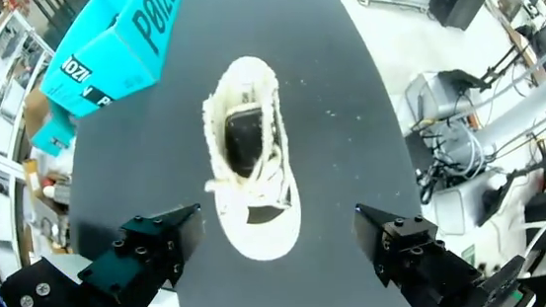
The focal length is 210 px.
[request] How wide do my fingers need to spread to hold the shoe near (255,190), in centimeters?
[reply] ~7.4 cm.
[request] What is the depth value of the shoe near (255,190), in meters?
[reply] ~0.188 m.
